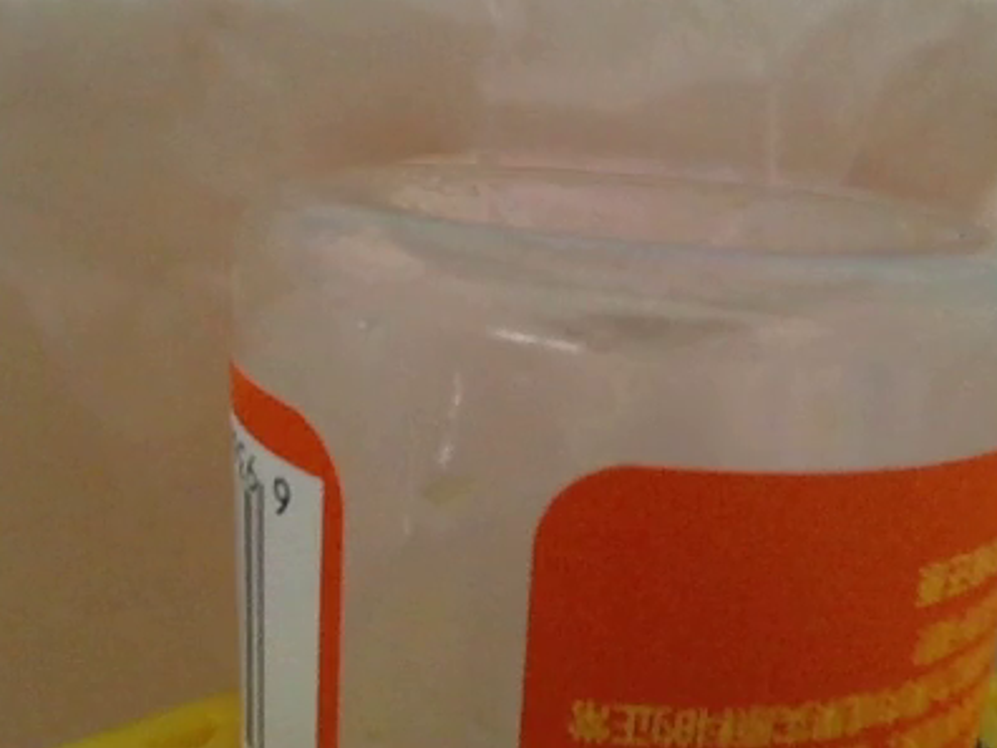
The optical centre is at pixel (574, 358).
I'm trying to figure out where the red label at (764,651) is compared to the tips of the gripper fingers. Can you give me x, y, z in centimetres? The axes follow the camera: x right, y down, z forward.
[0.9, -1.8, -3.7]
